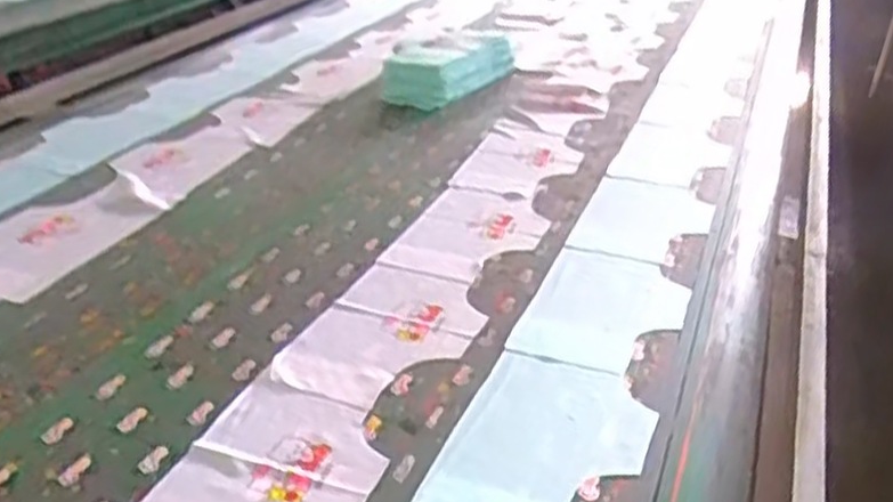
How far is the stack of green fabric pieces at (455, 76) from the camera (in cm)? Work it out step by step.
Opposite edges: (381, 81), (514, 59)
Actual span ~ 25.6 cm
Span in pixels = sqrt((514 - 381)**2 + (81 - 59)**2) = 135 px
Focal length ~ 870 px
Distance = focal length * actual span / span in pixels = 870 * 25.6 / 135 = 165.0 cm
